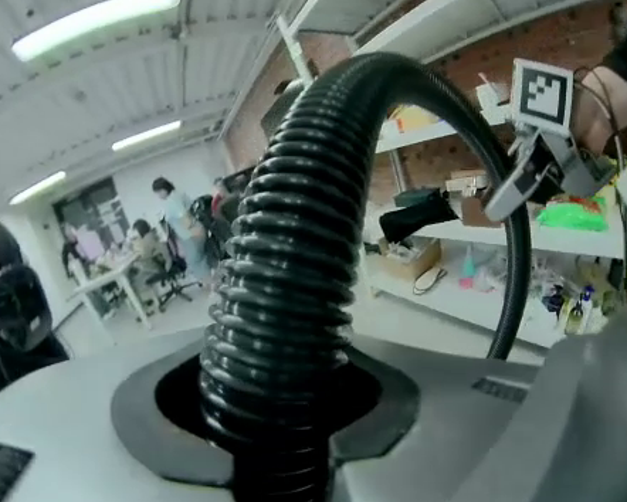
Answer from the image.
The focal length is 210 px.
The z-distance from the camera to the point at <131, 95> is one hundred seventy-nine centimetres.
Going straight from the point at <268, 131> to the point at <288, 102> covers fifty-nine centimetres.
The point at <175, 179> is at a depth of four hundred thirty-six centimetres.
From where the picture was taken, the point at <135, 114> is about two hundred twenty-six centimetres away.
